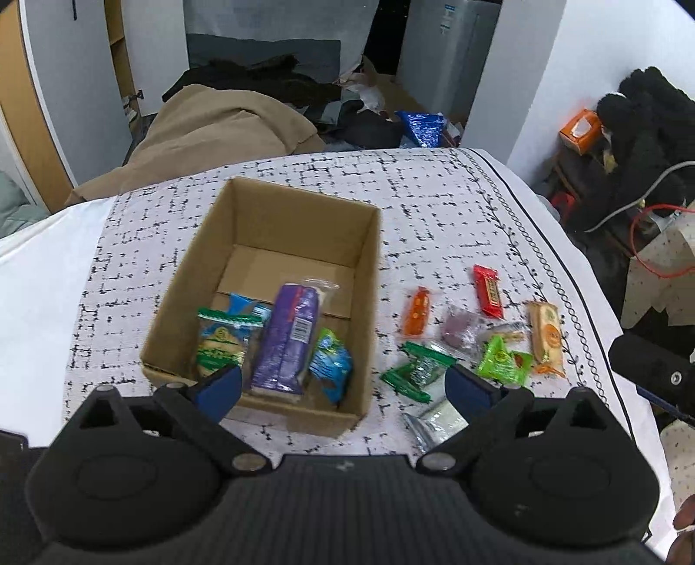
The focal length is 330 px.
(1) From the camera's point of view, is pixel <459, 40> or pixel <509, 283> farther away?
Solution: pixel <459, 40>
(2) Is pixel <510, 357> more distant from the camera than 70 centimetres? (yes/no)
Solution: no
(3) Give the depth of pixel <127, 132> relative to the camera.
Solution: 113.5 centimetres
